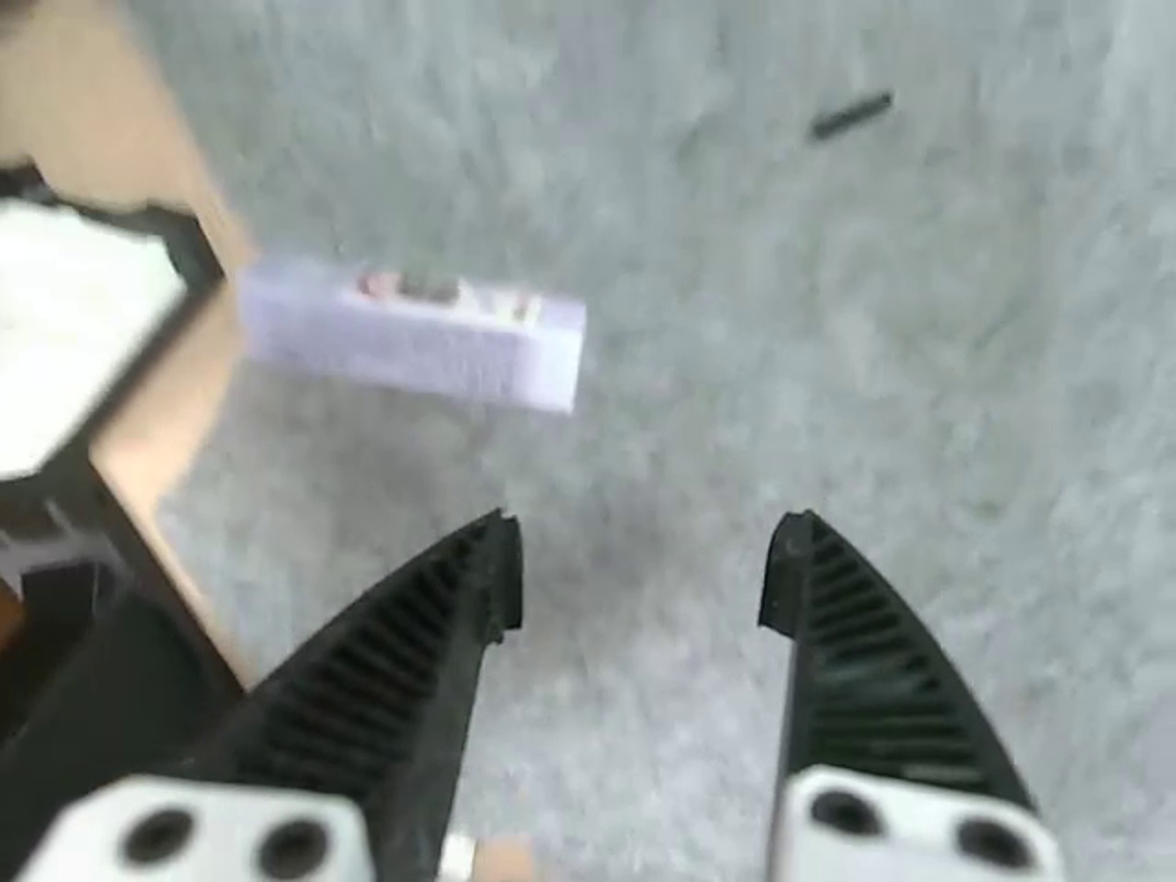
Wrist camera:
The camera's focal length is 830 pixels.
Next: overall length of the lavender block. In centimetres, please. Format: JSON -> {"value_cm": 6.3}
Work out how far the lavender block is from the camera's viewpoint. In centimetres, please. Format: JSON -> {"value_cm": 15.5}
